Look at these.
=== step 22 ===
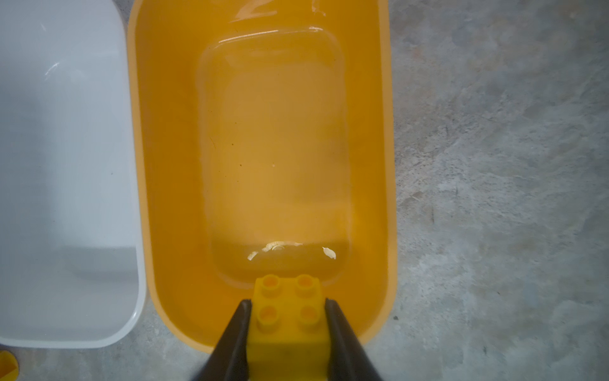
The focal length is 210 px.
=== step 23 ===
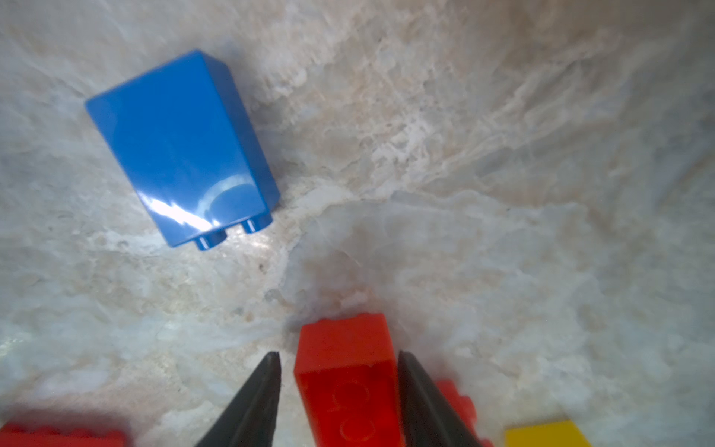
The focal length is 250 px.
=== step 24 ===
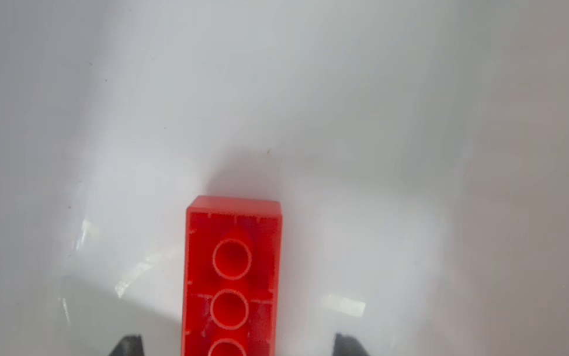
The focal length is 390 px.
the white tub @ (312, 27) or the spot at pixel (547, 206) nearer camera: the spot at pixel (547, 206)
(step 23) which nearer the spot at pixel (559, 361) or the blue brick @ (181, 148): the blue brick @ (181, 148)
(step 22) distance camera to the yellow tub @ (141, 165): 14.0 centimetres
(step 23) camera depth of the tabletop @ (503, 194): 8.3 centimetres
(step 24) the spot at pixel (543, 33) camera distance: 12.9 centimetres
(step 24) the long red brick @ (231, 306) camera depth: 13.5 centimetres
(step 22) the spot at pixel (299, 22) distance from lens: 17.8 centimetres
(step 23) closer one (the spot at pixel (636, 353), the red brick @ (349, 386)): the red brick @ (349, 386)
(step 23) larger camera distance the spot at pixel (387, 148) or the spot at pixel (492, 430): the spot at pixel (492, 430)
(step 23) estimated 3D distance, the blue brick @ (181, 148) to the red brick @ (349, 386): 8.0 centimetres
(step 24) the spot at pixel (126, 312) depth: 15.7 centimetres
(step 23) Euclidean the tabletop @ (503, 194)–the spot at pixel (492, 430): 11.4 centimetres
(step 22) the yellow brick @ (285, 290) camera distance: 8.1 centimetres
